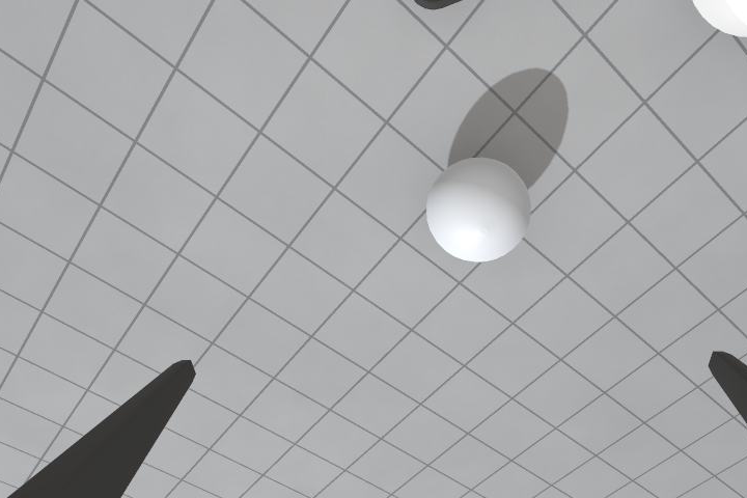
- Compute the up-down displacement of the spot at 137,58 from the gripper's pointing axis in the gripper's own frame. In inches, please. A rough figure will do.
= up by 2
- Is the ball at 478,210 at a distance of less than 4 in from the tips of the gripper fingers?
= Yes.
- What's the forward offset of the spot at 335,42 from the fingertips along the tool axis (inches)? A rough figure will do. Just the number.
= 5
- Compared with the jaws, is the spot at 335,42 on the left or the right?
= left
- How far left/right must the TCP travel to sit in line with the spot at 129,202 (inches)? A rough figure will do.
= left by 6
